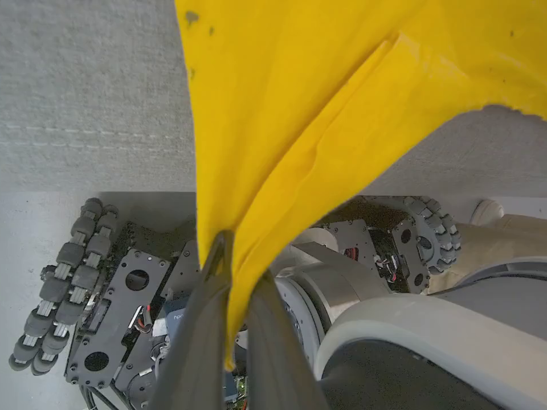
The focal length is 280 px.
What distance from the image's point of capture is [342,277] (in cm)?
35.8

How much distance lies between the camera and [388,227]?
21.37 inches

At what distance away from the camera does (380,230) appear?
554 mm

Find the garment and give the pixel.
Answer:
(315,113)

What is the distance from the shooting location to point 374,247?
0.574 m

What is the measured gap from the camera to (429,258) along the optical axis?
0.584 m

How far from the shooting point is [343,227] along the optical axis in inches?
20.66

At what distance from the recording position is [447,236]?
1.776ft

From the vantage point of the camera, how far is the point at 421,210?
54.4cm

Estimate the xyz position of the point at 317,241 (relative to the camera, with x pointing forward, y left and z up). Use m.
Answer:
(0.491, -0.072, -0.061)
